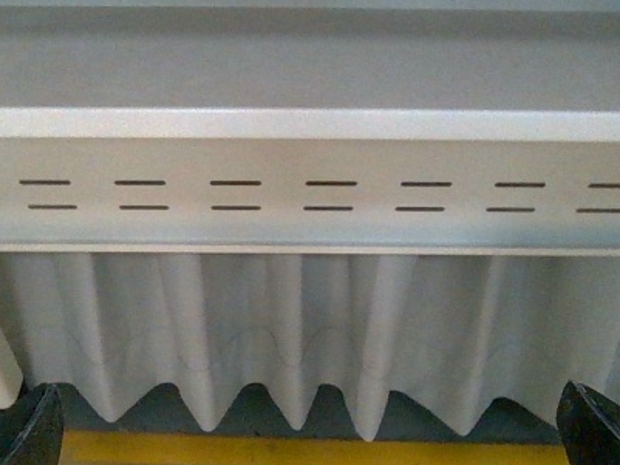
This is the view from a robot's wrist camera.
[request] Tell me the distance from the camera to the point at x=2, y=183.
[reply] Looking through the camera, the point at x=2, y=183 is about 50.7 cm away.
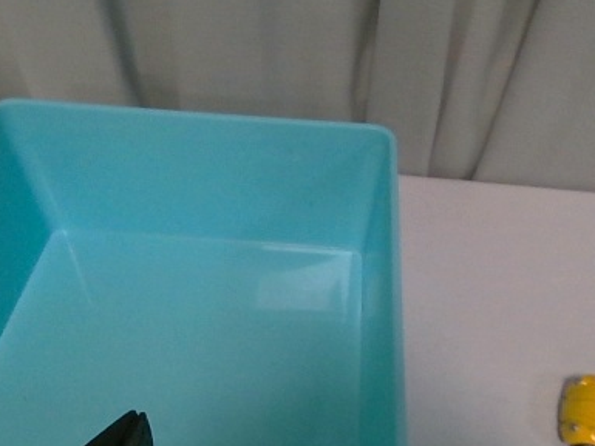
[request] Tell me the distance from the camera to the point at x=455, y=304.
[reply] Looking through the camera, the point at x=455, y=304 is about 40.7 cm away.
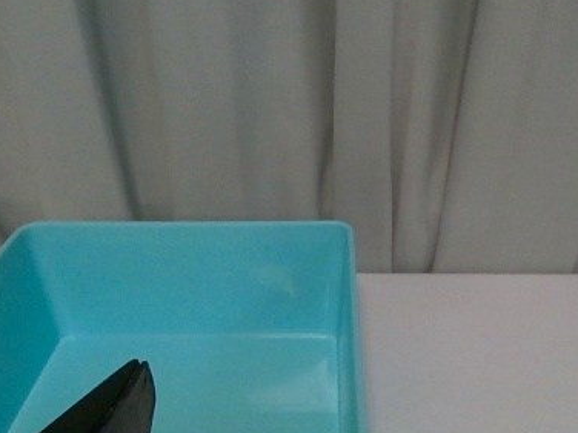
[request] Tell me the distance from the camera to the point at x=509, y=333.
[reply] Looking through the camera, the point at x=509, y=333 is about 48.2 cm away.
